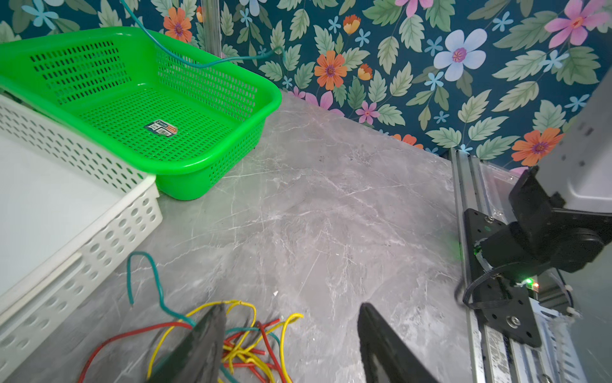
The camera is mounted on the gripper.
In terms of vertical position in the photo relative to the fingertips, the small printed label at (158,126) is further up.
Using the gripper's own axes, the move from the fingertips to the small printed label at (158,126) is 25.7cm left, 1.0cm up and 34.8cm forward.
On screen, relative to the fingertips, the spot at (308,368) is lower.
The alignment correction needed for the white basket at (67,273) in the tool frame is 19.7cm left and 5.3cm down.
